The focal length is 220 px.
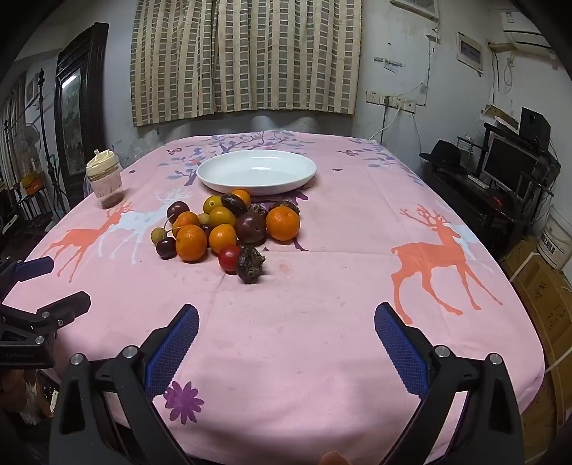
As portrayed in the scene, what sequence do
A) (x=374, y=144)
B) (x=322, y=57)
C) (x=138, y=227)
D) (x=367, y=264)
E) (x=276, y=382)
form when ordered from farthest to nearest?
(x=322, y=57) > (x=374, y=144) > (x=138, y=227) > (x=367, y=264) > (x=276, y=382)

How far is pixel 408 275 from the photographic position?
0.777 feet

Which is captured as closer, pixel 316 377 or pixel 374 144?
pixel 316 377

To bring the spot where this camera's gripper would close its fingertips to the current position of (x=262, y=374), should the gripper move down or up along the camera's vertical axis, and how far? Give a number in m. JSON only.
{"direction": "down", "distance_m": 0.065}

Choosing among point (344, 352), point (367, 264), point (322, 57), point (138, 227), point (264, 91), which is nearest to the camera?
point (344, 352)

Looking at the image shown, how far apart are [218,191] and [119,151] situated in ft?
4.915

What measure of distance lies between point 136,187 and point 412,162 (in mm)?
1511

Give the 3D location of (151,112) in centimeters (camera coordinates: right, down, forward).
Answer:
(-87.7, -84.6, 102.7)

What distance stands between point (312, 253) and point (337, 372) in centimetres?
15.1

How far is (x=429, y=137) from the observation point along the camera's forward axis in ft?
3.660

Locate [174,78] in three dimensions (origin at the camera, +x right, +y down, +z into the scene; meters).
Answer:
(-0.710, -1.039, 0.951)

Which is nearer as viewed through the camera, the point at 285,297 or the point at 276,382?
the point at 276,382

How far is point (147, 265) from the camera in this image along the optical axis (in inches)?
9.71

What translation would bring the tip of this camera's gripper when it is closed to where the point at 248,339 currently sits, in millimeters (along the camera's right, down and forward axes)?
(-34, 46, 45)

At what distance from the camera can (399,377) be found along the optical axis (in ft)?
0.455

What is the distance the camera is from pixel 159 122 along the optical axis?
3.511 ft

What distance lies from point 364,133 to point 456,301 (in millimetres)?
1269

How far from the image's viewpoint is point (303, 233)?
0.309m

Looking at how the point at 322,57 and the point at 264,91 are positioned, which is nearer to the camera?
the point at 322,57

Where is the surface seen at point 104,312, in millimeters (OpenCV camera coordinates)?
(-212, 79, 180)

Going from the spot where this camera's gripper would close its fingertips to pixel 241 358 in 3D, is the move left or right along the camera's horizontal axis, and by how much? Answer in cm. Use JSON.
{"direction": "left", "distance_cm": 3.8}

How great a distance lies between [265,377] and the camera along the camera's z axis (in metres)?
0.146

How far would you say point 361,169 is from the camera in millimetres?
521

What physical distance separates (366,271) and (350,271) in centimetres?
2.0

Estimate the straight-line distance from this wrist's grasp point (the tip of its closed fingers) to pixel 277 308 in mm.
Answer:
80

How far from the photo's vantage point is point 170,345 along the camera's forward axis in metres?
0.074

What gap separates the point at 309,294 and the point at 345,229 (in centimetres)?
13.7
